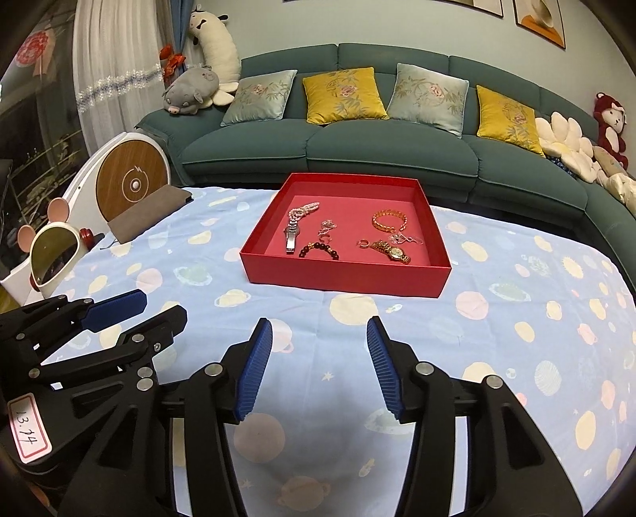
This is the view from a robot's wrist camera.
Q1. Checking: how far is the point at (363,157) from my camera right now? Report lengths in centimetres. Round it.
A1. 87 centimetres from the camera.

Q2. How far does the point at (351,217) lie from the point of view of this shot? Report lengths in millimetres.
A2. Roughly 408 millimetres.

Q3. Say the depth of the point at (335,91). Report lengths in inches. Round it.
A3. Maybe 42 inches.

